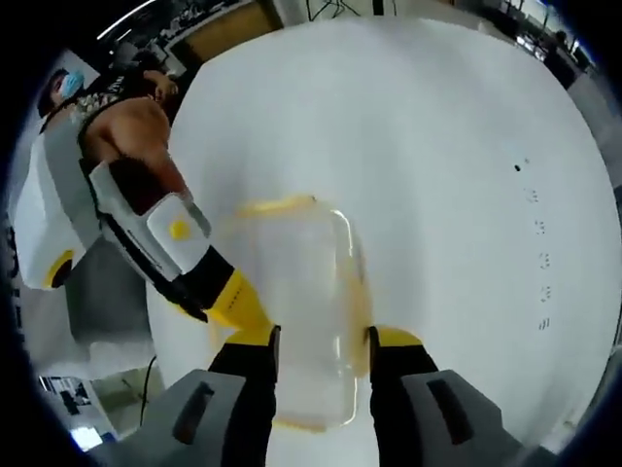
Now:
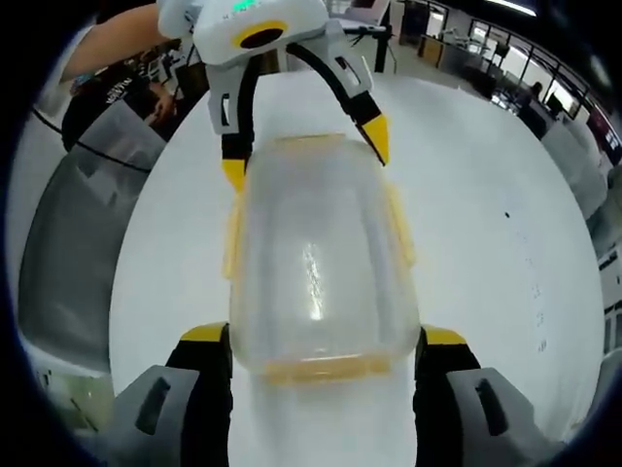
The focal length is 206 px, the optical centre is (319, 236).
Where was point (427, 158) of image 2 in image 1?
[426, 108]
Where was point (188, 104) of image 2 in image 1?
[187, 79]
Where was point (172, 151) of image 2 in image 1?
[178, 135]
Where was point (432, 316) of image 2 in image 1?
[417, 280]
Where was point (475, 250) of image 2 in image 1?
[474, 212]
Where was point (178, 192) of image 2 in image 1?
[187, 174]
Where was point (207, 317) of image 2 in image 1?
hidden
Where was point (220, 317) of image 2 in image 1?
hidden
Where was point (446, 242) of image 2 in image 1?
[440, 202]
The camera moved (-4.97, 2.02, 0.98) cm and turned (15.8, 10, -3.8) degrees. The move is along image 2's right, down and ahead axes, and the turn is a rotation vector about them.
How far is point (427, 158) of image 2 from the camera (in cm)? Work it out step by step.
Match in image 1: (426, 108)
Lens distortion: too large to triangulate
Estimated depth ≈ 25.9 cm
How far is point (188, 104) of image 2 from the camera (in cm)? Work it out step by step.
Match in image 1: (187, 79)
Lens distortion: too large to triangulate
Estimated depth ≈ 60.5 cm
